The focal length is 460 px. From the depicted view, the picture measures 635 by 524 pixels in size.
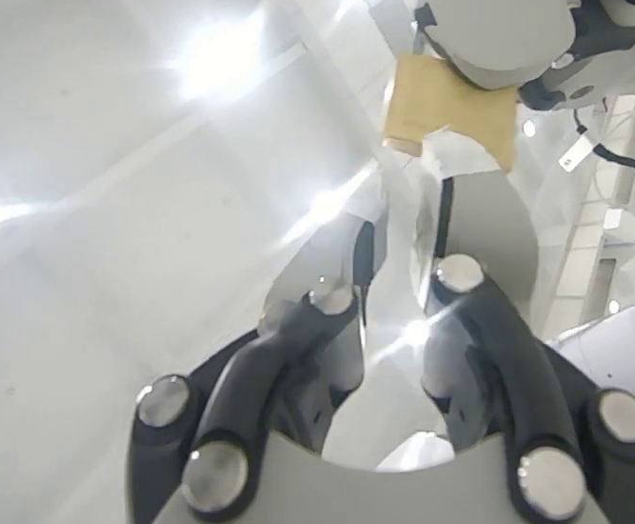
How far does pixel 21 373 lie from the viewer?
2.803 meters

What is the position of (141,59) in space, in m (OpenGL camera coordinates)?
(-1.202, 1.377, -3.060)

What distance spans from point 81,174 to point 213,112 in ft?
3.213

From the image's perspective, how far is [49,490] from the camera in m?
2.913

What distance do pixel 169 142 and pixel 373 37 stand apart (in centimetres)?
211.6

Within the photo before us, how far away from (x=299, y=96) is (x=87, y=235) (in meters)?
1.922

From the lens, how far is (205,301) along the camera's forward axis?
346.6 cm

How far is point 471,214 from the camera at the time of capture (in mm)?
96

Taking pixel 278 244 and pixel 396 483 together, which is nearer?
pixel 396 483

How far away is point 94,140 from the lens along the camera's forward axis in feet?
9.702

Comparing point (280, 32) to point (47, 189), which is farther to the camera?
point (280, 32)

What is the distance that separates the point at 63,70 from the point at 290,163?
1.730m

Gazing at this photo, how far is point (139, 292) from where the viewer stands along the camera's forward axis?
3.175 m

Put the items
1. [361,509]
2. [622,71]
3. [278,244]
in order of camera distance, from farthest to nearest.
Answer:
[278,244]
[622,71]
[361,509]

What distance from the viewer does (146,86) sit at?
3.100m

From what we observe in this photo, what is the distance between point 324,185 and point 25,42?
232.6 cm

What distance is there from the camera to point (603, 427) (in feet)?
0.222

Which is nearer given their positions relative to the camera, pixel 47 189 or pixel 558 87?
pixel 558 87

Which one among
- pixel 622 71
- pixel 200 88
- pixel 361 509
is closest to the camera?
pixel 361 509

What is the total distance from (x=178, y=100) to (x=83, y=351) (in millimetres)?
1727

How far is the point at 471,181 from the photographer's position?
0.315ft

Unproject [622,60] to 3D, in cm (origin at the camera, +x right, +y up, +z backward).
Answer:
(12.3, 7.9, -15.7)

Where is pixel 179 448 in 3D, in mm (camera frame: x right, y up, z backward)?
(-20, -27, -76)
